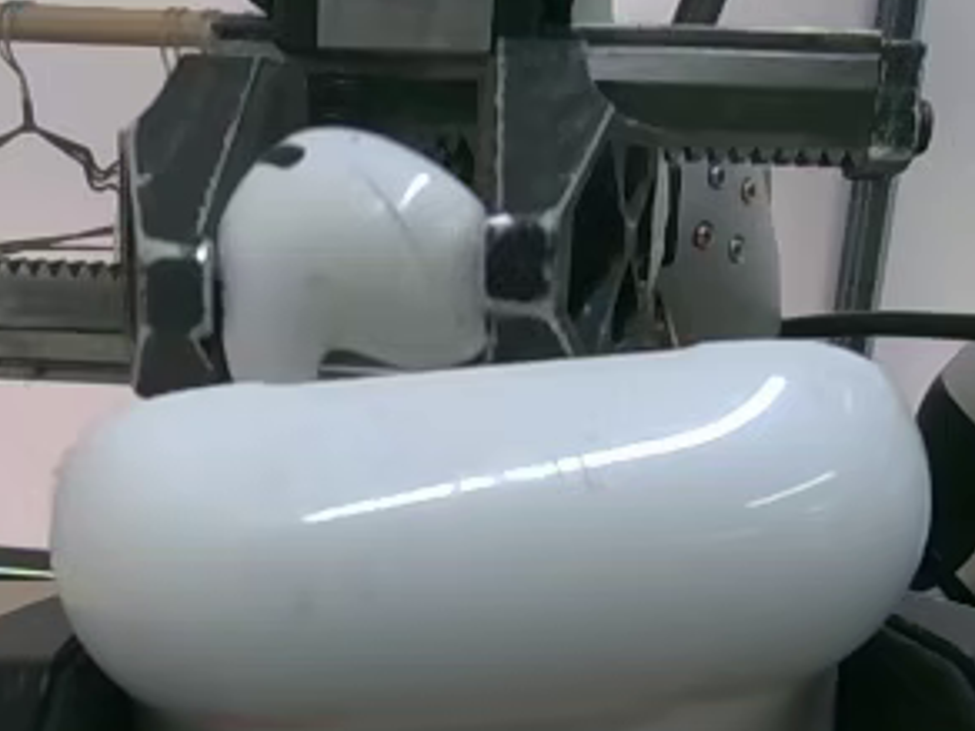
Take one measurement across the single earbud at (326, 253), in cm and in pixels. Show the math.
True span ≈ 2.2 cm
Edges: (214, 258), (485, 247)
Span in pixels = sqrt((485 - 214)^2 + (258 - 247)^2) = 271 px
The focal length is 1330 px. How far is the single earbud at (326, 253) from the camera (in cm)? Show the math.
Distance from the camera = focal length * true span / span in pixels = 1330 * 2.2 / 271 = 10.8 cm
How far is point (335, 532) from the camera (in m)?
0.075
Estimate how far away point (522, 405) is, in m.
0.079
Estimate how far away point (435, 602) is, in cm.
7.5
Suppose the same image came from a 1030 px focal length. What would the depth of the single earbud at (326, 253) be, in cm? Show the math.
Distance from the camera = focal length * true span / span in pixels = 1030 * 2.2 / 271 = 8.4 cm
